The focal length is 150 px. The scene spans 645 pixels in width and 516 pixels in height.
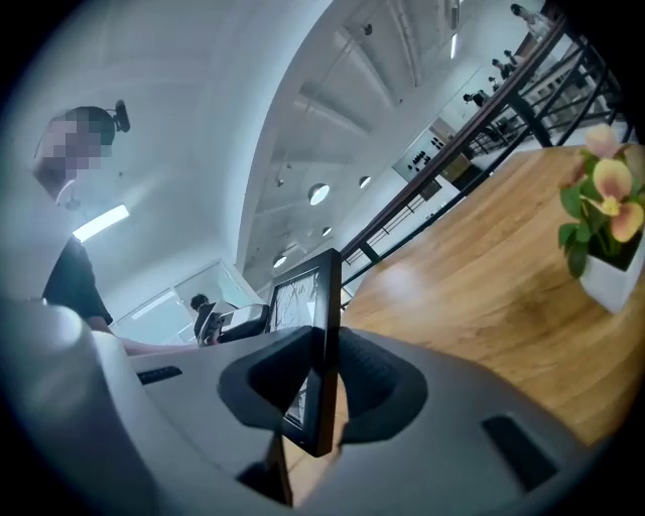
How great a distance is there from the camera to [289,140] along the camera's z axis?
9.148 feet

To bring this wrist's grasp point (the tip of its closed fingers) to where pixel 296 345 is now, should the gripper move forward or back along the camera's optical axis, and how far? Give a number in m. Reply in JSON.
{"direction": "back", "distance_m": 0.018}

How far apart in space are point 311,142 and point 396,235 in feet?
13.58

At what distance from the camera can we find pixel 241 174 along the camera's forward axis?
1.38 meters

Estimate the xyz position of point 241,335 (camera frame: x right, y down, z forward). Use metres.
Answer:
(-0.104, 0.101, 0.165)

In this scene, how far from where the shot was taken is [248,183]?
54.07 inches

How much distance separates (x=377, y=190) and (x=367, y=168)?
0.93 metres

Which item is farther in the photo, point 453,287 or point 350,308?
point 350,308

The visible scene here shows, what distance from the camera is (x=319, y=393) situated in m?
0.09

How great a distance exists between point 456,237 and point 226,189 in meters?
2.25

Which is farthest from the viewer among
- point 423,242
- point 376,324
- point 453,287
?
point 423,242

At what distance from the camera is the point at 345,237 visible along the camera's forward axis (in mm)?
6629

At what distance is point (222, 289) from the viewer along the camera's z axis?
2702mm

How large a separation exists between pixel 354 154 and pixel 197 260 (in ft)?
17.85

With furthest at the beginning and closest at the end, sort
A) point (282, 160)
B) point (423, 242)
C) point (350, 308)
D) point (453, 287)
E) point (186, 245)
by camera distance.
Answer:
point (282, 160)
point (186, 245)
point (350, 308)
point (423, 242)
point (453, 287)

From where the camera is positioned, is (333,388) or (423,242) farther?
(423,242)

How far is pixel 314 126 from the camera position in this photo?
2.85 metres

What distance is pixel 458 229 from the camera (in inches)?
15.64

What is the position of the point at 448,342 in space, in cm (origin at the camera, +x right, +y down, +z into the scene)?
(18.9, 13.3, 17.4)

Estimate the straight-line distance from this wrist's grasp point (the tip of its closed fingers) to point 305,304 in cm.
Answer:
2.2

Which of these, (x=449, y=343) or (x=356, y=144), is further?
(x=356, y=144)

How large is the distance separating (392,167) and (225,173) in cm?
555.4

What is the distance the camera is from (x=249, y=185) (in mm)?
1406

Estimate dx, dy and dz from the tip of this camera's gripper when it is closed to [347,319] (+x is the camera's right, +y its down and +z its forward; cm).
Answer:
(9.8, 20.5, 46.6)

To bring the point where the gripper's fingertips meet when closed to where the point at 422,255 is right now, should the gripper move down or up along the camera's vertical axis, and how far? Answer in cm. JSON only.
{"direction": "up", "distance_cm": 5.1}

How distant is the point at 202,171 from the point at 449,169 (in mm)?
6377

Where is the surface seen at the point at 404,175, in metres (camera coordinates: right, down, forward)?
(3.072, -3.021, 5.063)
